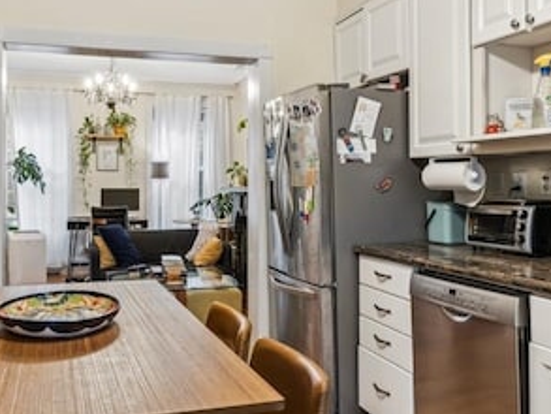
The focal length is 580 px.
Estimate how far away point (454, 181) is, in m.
2.67
